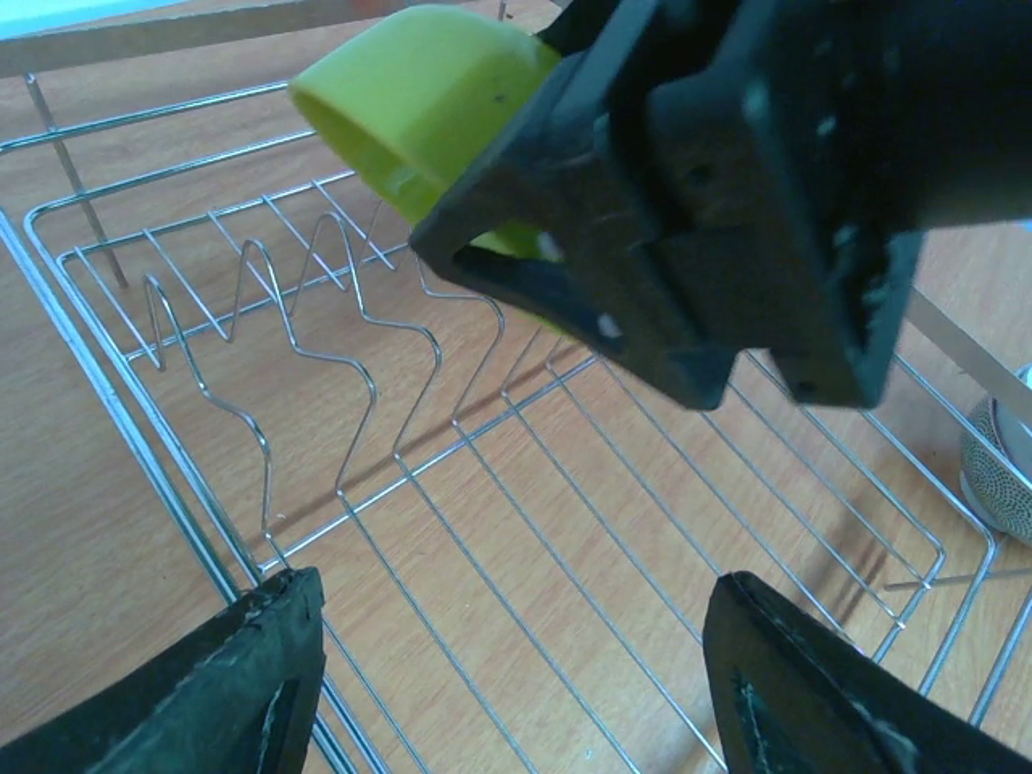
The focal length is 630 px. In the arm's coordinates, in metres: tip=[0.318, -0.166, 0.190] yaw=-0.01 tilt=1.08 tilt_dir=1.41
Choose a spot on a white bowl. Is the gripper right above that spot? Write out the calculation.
White bowl: at (997, 495)
Going straight down, the gripper lands at: (389, 728)
Error right in the image ≈ 0.316 m
Error up in the image ≈ 0.123 m
Image right, in the arm's axes = (cos(yaw), sin(yaw)) = (cos(-0.01), sin(-0.01)) = (1.000, -0.010)
Image up, in the arm's axes = (-sin(yaw), cos(yaw)) = (0.010, 1.000)
Move = error right · image right + error up · image up = 0.316 · (1.000, -0.010) + 0.123 · (0.010, 1.000) = (0.317, 0.120) m
New position = tip + move = (0.318, -0.166) + (0.317, 0.120) = (0.635, -0.046) m
Length of the move = √(0.317² + 0.120²) = 0.339 m
Lined up (within 0.02 m)? 0.339 ≥ 0.02, so no
